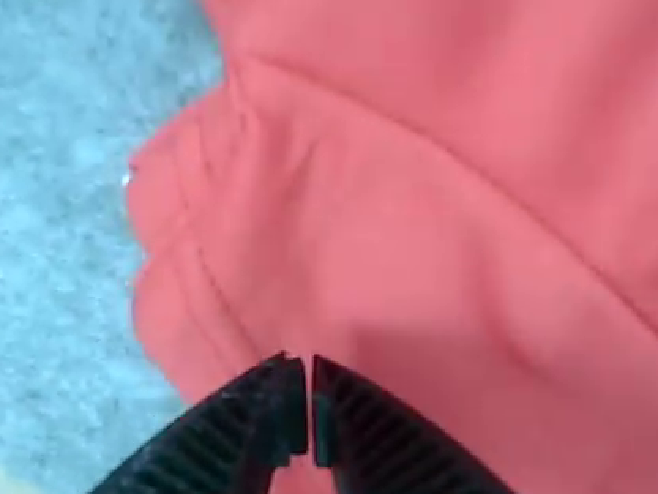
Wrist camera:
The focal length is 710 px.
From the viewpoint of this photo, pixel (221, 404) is 114 mm away.
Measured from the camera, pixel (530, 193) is 122 mm away.
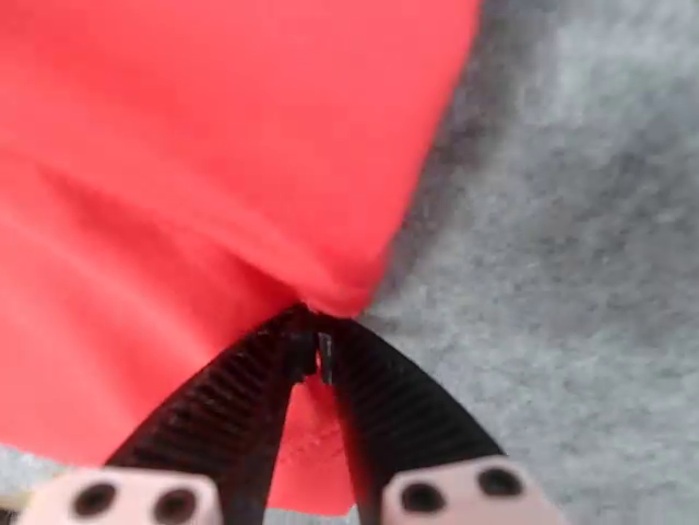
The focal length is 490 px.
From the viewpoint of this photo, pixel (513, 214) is 96 mm away.
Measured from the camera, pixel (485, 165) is 91 mm away.
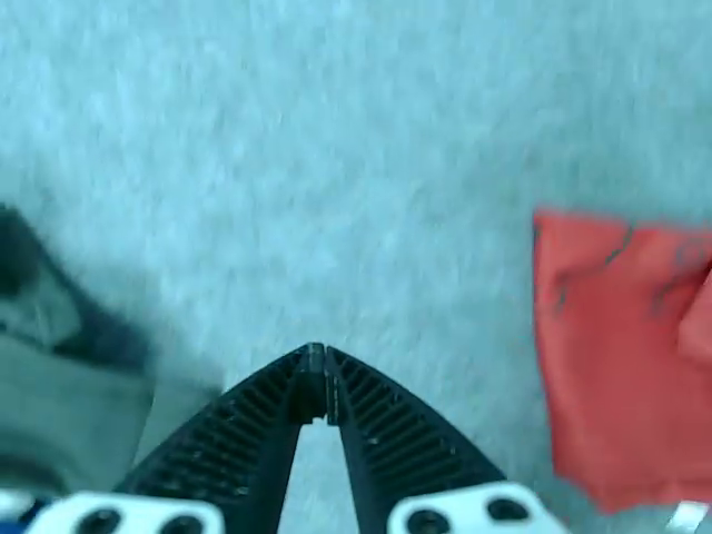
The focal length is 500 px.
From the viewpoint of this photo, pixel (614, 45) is 287 mm away.
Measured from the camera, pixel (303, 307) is 283 mm away.
